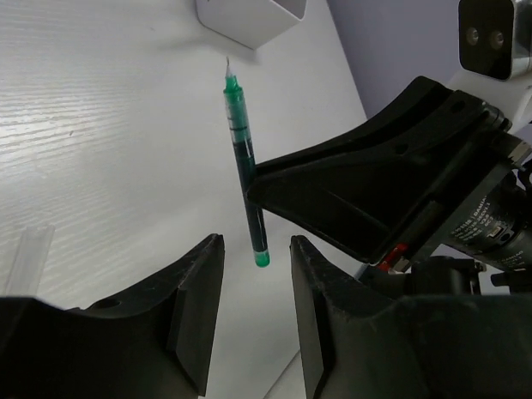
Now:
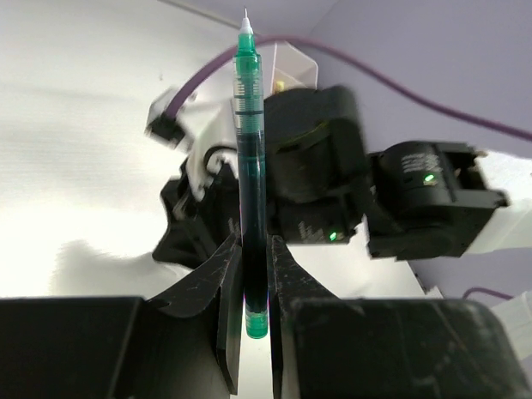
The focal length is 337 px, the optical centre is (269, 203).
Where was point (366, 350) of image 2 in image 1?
on the gripper
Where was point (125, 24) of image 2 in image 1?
out of view
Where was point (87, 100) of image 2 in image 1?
out of view
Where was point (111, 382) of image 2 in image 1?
on the gripper
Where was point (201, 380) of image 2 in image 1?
on the gripper
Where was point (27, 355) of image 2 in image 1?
on the gripper
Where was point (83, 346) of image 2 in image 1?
on the gripper
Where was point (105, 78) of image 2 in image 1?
out of view
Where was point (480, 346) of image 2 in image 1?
on the gripper
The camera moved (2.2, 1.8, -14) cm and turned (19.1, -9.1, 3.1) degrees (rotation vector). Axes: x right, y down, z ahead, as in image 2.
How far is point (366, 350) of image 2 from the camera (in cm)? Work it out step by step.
Same point in image 1: it moves with the camera, so can't triangulate
Depth ≈ 3.1 cm
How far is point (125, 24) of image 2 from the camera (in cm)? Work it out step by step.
Same point in image 1: out of view, so can't triangulate
Depth ≈ 50.1 cm
